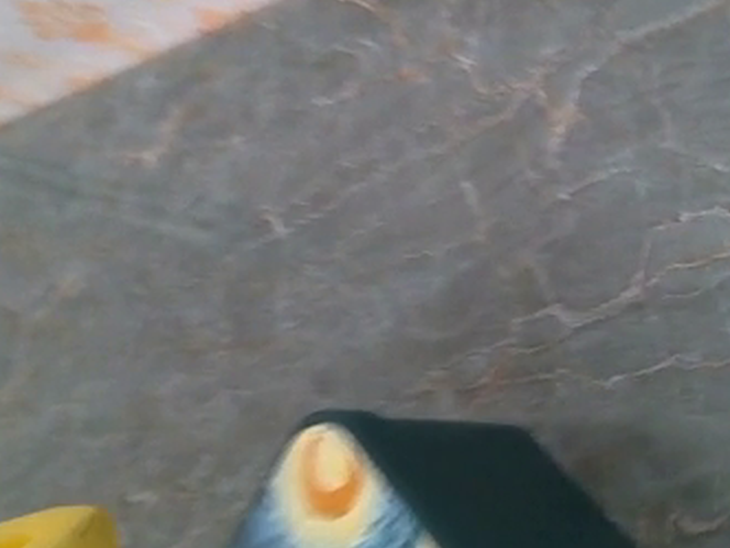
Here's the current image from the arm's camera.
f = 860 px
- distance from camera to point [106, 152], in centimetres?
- I'd estimate 47.6 centimetres.
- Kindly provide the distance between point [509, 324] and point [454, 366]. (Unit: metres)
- Roughly 0.025 metres.
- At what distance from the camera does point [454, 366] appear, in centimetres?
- Depth: 27.9 centimetres.
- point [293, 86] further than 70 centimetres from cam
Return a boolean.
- False
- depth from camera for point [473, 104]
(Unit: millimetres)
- Around 291 millimetres.
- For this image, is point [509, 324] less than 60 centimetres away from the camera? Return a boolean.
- True
